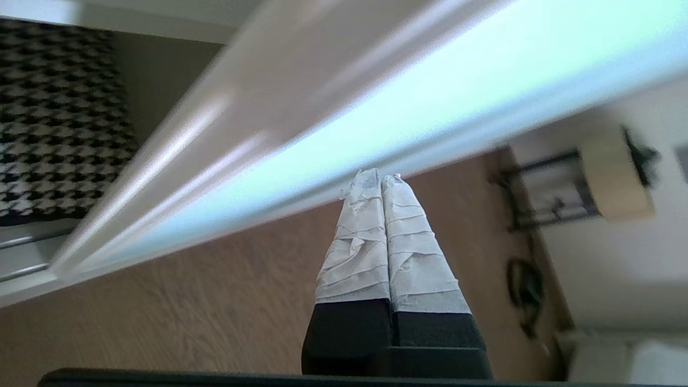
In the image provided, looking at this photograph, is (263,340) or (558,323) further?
(558,323)

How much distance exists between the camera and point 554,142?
1867 mm

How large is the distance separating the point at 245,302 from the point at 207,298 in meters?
0.086

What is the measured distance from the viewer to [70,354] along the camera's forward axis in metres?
0.537

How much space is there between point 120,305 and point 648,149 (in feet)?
6.870

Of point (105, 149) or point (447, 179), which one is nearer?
point (105, 149)

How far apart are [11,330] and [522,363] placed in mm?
1782

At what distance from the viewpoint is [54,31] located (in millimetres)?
467

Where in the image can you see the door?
[387,102]

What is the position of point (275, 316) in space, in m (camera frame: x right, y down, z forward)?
(-0.162, 0.273, 0.801)

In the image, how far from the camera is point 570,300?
6.479ft

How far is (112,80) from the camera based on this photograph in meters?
0.515

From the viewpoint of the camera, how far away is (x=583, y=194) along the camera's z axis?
1761mm

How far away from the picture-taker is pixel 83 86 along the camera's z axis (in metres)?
0.472

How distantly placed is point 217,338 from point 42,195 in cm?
41.4

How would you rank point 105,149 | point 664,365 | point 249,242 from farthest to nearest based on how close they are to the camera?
point 664,365, point 249,242, point 105,149

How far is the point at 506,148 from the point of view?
2032 mm

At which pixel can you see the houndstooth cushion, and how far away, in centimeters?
[54,123], 43.1 centimeters

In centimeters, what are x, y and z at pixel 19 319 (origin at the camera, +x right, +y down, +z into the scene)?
(-48.5, 18.0, 51.0)
